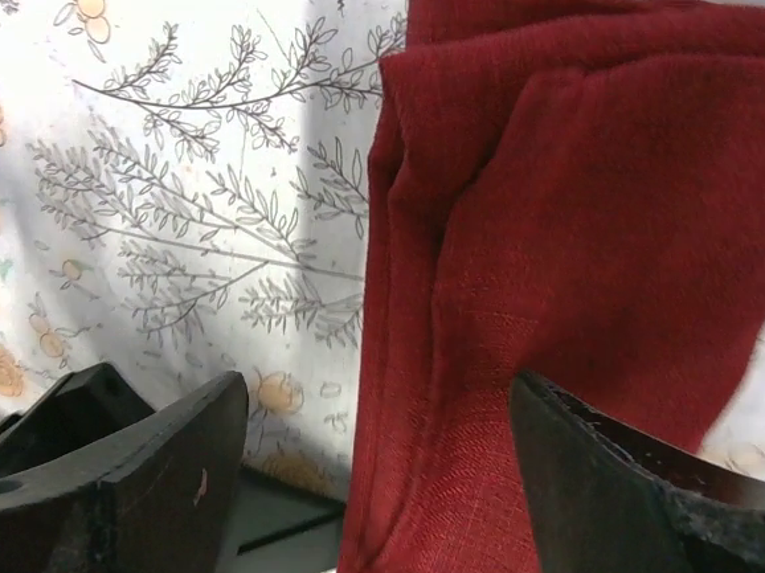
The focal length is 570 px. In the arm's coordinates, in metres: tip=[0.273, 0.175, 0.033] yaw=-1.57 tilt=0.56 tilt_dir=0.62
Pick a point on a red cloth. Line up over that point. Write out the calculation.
Red cloth: pixel (614, 138)
Going straight down, the gripper lands at: (398, 353)
Gap right in the image ≈ 0.049 m
Gap up in the image ≈ 0.061 m
Image right, in the arm's axes = (cos(yaw), sin(yaw)) = (cos(-1.57), sin(-1.57)) = (0.001, -1.000)
Image up, in the arm's axes = (-sin(yaw), cos(yaw)) = (1.000, 0.001)
Move = gap right * image right + gap up * image up = 0.049 * (0.001, -1.000) + 0.061 * (1.000, 0.001) = (0.061, -0.049) m
Target = tip + move = (0.273, 0.175) + (0.061, -0.049) = (0.334, 0.126) m
Length of the move = sqrt(0.061^2 + (-0.049)^2) = 0.078 m
Lined up before moving (within 0.02 m)? 0.078 >= 0.02, so no
